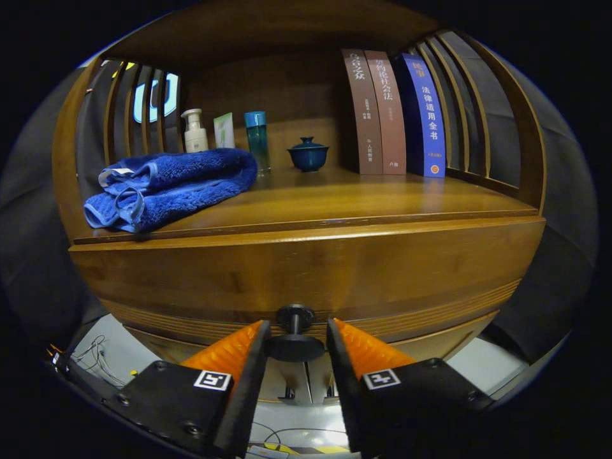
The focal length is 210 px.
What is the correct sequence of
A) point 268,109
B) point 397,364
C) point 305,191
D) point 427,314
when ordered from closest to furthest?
point 397,364, point 427,314, point 305,191, point 268,109

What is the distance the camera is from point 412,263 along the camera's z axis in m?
0.114

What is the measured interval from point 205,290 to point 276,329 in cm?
5.8

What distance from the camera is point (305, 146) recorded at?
316mm

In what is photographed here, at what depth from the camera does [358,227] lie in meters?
0.116

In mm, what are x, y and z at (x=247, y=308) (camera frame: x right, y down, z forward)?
(-39, 61, 127)

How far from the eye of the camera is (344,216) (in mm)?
123

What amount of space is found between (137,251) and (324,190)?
0.170m

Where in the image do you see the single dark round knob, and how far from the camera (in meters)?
[294,338], 0.099 meters

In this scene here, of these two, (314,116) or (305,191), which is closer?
(305,191)

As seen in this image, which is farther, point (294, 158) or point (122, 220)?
point (294, 158)

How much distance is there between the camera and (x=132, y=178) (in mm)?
163

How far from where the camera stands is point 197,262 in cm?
11.3

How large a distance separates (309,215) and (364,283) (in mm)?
58

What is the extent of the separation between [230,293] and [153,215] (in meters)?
0.086

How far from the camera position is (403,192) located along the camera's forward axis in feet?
0.581

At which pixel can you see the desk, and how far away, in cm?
(371, 197), 16.0 cm

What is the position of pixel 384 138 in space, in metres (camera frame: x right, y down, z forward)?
(0.116, -0.155, 0.264)

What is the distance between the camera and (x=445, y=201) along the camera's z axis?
0.142 m
